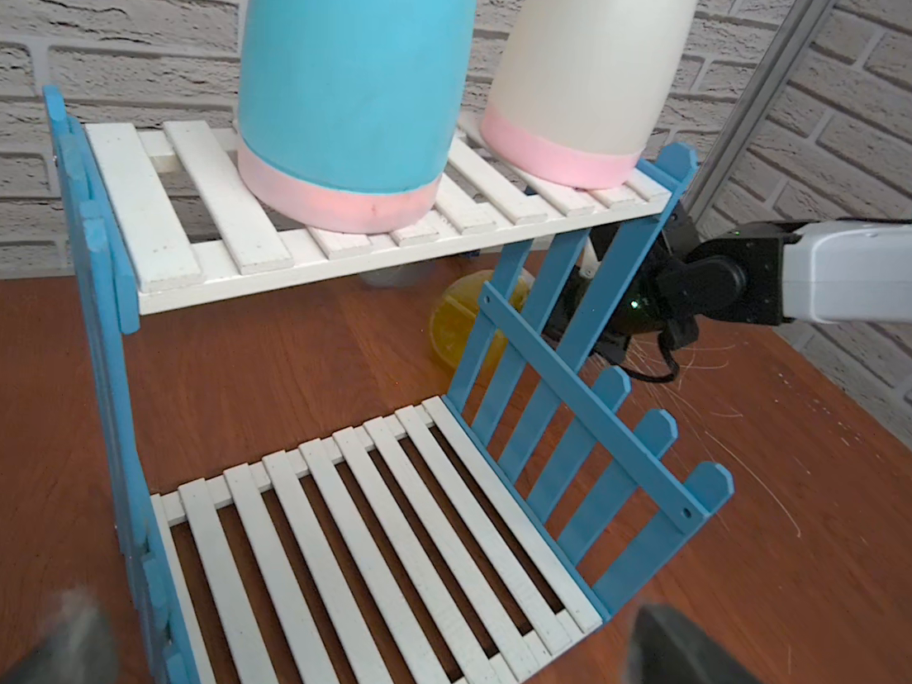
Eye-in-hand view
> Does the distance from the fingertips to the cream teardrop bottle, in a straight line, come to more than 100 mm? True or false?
true
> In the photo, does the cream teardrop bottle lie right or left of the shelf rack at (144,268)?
right
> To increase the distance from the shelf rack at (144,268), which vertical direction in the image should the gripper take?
down
